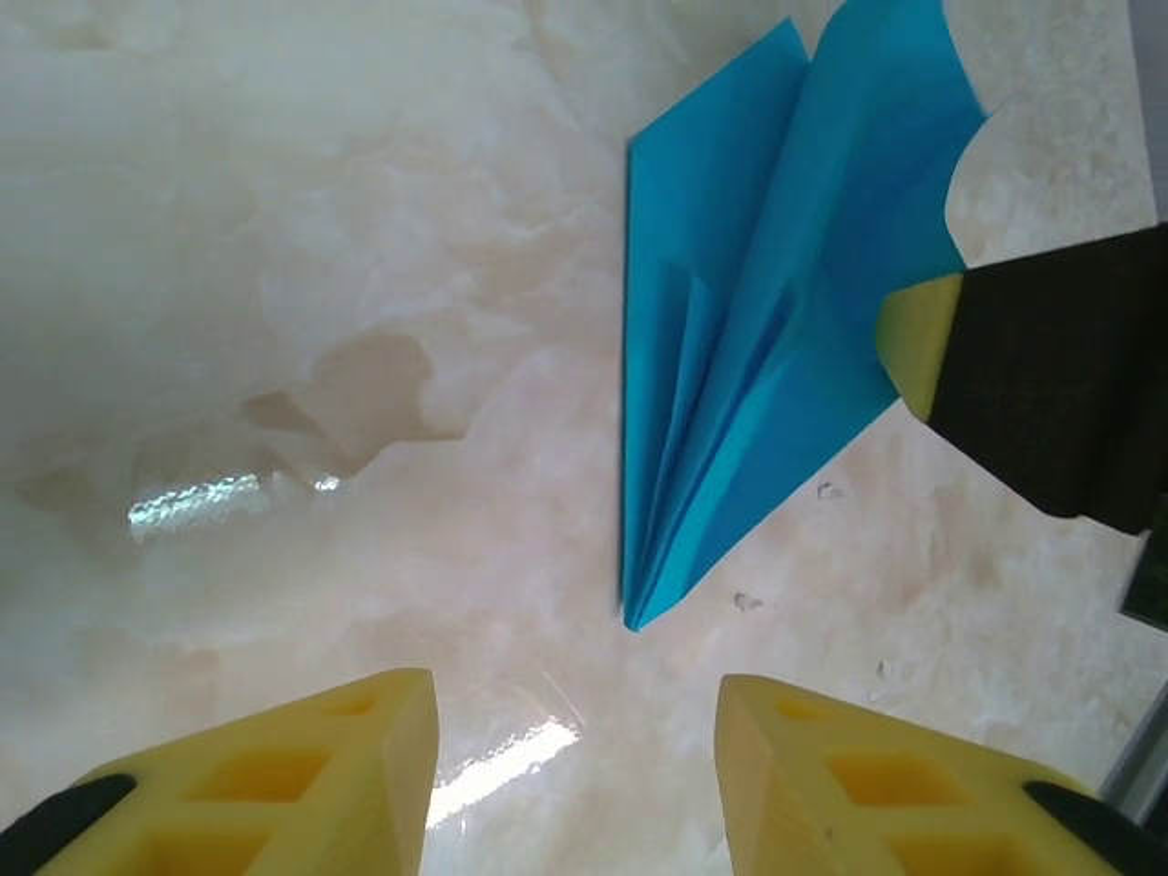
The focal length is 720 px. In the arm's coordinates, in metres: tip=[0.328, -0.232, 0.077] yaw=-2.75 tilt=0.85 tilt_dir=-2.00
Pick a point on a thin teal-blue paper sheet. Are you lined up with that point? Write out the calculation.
Thin teal-blue paper sheet: pixel (732, 338)
Going straight down, the gripper lands at: (367, 634)
Offset right in the picture ≈ 0.090 m
Offset up in the picture ≈ 0.070 m
Picture right, in the arm's axes = (cos(yaw), sin(yaw)) = (cos(-2.75), sin(-2.75)) = (-0.924, -0.382)
Picture up, in the arm's axes = (-sin(yaw), cos(yaw)) = (0.382, -0.924)
Move = offset right × picture right + offset up × picture up = 0.090 × (-0.924, -0.382) + 0.070 × (0.382, -0.924) = (-0.056, -0.099) m
Target = tip + move = (0.328, -0.232) + (-0.056, -0.099) = (0.272, -0.331) m
Length of the move = √((-0.056)² + (-0.099)²) = 0.114 m
Lined up (within 0.02 m)? 0.114 ≥ 0.02, so no
